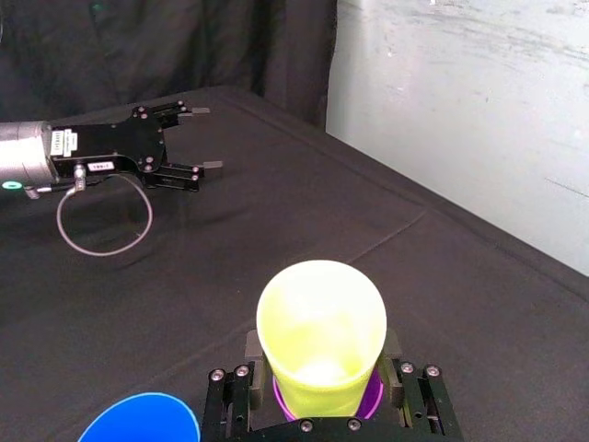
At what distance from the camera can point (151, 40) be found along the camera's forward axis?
0.688m

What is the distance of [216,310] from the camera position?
344 mm

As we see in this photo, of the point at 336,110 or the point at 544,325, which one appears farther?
the point at 336,110

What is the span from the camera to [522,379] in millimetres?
294

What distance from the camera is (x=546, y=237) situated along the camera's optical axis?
0.660 metres

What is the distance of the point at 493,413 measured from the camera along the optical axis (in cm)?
27.3

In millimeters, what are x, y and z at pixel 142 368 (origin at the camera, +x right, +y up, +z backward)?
(-129, -118, -298)

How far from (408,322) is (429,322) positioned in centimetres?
2.0

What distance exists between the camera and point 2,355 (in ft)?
1.002

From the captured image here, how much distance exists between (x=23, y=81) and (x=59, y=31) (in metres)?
0.107

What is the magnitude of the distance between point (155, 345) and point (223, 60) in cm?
66.2

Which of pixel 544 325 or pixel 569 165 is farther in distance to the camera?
pixel 569 165

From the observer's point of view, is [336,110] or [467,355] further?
[336,110]

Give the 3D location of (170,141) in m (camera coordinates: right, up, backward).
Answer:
(-0.215, 0.145, -0.610)

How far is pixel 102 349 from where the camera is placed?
0.311 meters

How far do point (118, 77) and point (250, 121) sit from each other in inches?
10.88

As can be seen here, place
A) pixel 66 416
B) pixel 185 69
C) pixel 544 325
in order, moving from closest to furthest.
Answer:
pixel 66 416 → pixel 544 325 → pixel 185 69

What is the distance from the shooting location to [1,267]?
0.383 meters

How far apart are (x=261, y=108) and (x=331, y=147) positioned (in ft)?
0.678

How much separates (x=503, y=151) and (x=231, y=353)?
61.5 centimetres

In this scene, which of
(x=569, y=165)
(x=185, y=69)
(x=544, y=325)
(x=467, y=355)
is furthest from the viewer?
(x=185, y=69)

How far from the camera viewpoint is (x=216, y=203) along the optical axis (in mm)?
477

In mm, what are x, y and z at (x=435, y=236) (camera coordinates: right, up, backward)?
(164, -11, -431)
